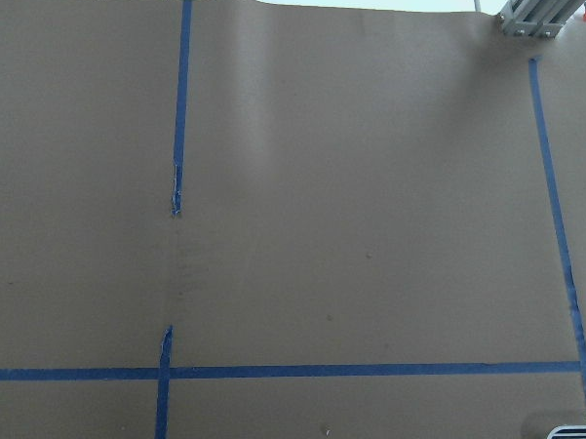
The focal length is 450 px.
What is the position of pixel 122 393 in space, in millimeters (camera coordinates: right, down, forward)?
(-151, 154, 400)

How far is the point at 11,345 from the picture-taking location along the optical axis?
1.323ft

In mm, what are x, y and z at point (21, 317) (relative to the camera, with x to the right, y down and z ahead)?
(-246, 89, 411)

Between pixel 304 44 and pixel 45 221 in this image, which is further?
pixel 304 44

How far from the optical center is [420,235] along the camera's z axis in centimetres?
46.2

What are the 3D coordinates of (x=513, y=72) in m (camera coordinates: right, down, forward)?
(0.255, -0.170, 0.524)

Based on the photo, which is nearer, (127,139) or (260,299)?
(260,299)

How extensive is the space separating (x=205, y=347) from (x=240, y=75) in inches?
11.30

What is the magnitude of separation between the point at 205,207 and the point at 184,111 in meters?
0.11

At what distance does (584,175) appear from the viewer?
0.50 m

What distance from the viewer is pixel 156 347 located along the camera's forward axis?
413 millimetres

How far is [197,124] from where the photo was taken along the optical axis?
1.564ft

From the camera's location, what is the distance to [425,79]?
0.51 m

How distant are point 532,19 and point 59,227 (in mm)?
551

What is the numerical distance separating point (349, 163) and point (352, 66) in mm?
117

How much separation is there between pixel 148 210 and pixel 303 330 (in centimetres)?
19.1

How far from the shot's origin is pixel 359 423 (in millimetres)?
408

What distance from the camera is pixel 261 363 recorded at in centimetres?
41.6

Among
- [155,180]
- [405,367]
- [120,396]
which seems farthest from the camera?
[155,180]

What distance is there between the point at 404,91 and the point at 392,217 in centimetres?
14.8

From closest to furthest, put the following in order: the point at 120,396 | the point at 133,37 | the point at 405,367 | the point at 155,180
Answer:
the point at 120,396
the point at 405,367
the point at 155,180
the point at 133,37

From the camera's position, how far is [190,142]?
0.47 m
